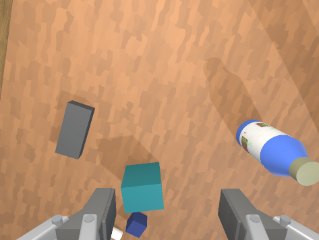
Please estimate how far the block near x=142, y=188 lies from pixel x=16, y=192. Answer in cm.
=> about 24.9 centimeters
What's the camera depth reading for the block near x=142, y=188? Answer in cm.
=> about 29.8 centimeters
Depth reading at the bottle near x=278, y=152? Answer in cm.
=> about 25.4 centimeters
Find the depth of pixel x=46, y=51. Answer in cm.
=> about 31.1 centimeters
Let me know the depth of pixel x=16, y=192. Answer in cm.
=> about 36.9 centimeters
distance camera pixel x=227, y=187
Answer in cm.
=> about 38.5 centimeters
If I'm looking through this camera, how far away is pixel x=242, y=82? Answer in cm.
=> about 33.6 centimeters
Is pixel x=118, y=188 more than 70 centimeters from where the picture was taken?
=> no
